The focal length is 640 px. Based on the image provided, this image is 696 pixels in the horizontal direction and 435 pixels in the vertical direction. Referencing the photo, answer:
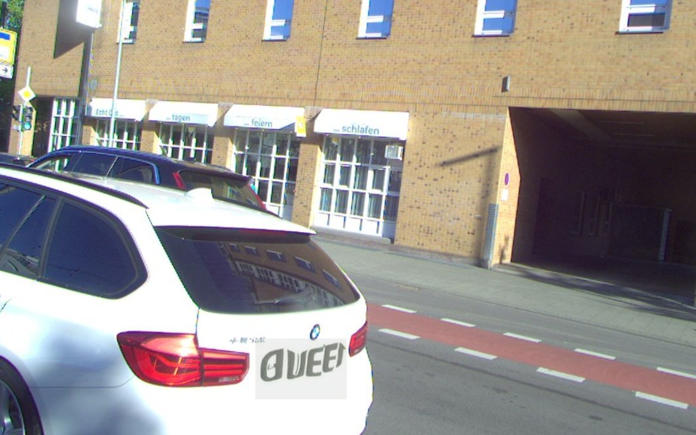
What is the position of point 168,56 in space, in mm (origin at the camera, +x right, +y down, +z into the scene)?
(-6836, -5902, 24381)

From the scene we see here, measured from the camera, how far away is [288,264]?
2865 millimetres

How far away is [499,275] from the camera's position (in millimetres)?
16184

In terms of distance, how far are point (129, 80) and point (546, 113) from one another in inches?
644

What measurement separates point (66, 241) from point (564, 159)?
21.8 meters

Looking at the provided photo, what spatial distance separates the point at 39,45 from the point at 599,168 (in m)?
25.1

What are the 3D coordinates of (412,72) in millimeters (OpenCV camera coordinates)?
(1921, -4147, 18865)

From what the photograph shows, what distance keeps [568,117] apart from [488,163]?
2789mm

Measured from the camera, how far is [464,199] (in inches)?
703

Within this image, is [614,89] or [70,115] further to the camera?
[70,115]

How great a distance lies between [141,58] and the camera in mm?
25205

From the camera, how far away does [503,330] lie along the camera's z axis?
371 inches

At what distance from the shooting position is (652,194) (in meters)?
30.4

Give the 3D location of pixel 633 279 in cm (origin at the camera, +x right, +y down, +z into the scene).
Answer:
(823, 170, 1833)

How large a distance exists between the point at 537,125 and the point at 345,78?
6131mm

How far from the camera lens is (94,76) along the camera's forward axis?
87.7ft

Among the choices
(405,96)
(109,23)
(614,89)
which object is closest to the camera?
(614,89)

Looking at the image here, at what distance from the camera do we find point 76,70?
27637 mm

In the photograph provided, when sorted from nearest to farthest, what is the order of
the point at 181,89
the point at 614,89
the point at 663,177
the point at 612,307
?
the point at 612,307 < the point at 614,89 < the point at 181,89 < the point at 663,177

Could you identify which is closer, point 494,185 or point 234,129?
point 494,185

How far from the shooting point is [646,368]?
8.06 meters

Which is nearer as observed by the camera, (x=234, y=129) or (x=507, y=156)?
(x=507, y=156)

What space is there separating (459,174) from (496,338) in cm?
974
